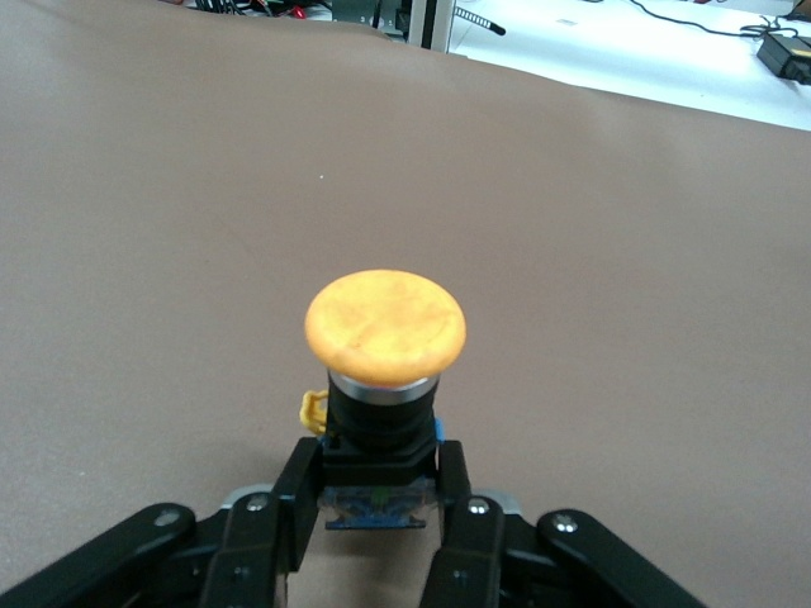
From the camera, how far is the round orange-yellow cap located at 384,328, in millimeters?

Approximately 112 millimeters.

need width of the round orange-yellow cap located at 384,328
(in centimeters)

I'd put it at 4 centimeters.

